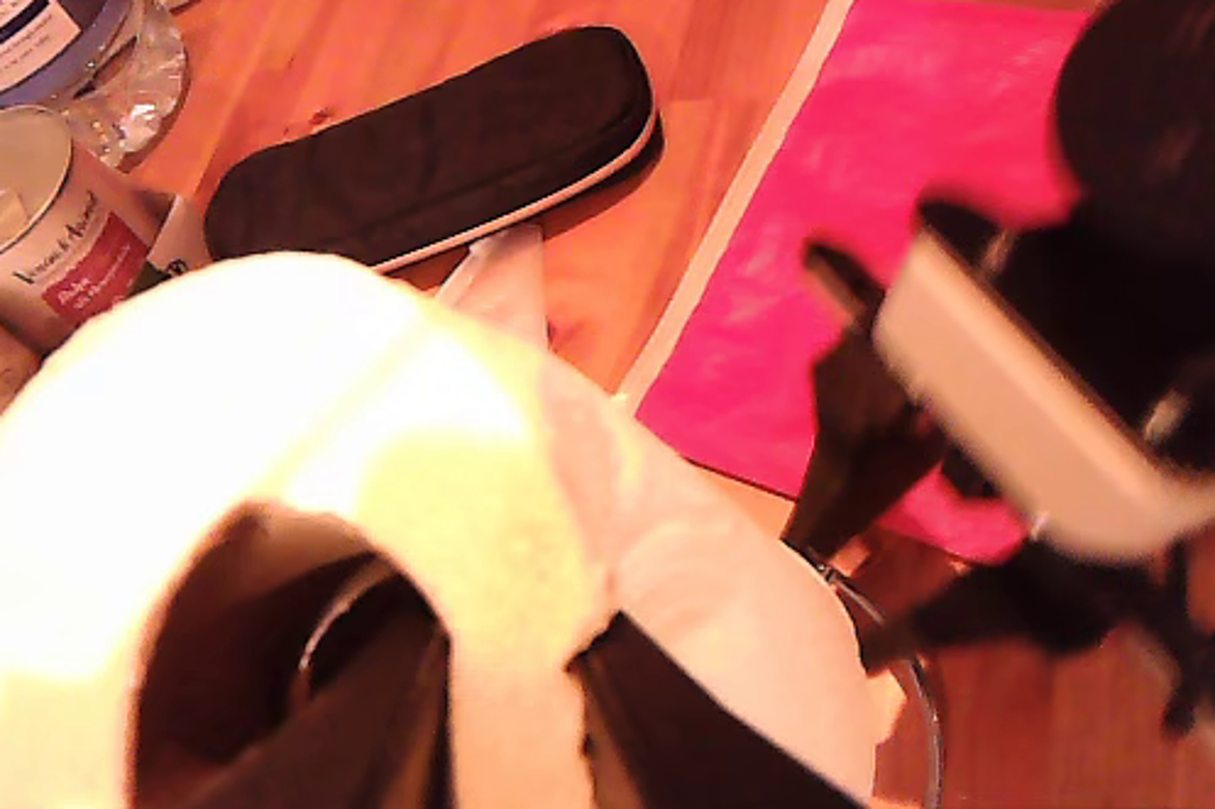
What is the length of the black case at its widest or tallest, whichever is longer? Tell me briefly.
Judging from the image, the black case is about 234 millimetres long.

